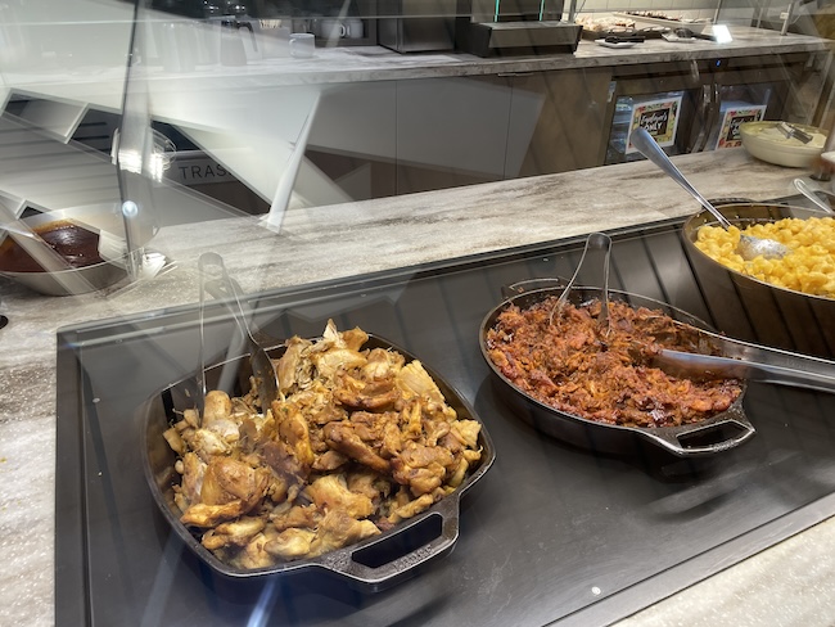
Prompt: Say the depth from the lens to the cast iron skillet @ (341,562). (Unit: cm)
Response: Roughly 66.2 cm.

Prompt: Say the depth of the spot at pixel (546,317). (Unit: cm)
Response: Roughly 97.9 cm.

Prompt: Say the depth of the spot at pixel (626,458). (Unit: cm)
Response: Roughly 84.1 cm.

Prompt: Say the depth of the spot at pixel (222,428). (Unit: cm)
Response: Roughly 80.0 cm.

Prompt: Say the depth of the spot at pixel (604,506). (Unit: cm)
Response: Roughly 79.3 cm.

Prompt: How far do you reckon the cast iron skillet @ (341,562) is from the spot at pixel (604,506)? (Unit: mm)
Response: Roughly 276 mm.

